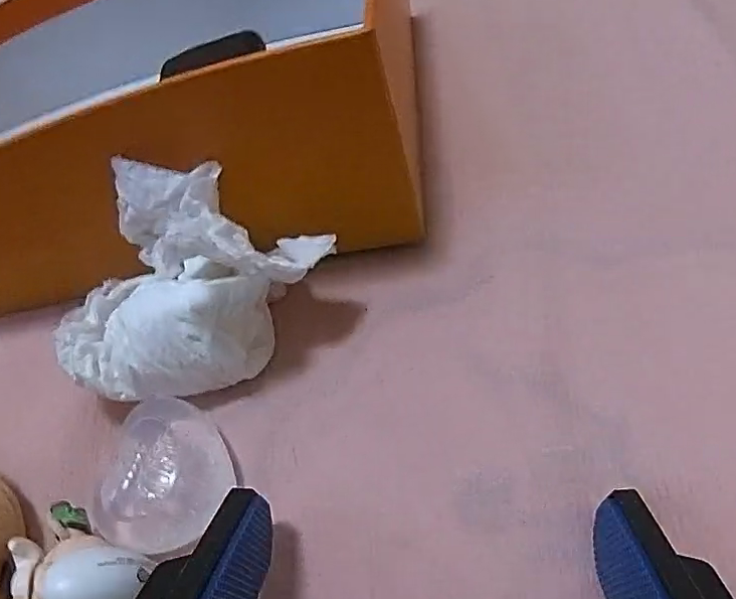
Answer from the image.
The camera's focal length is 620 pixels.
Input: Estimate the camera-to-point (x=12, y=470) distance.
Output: 15 centimetres
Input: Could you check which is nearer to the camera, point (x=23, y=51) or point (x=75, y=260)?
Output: point (x=75, y=260)
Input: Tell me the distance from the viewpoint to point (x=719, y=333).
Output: 13 centimetres
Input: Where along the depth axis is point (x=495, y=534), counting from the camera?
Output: 12 centimetres
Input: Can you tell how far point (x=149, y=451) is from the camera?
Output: 14 centimetres
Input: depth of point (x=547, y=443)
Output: 12 centimetres
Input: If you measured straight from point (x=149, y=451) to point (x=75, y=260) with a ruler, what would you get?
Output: 7 centimetres
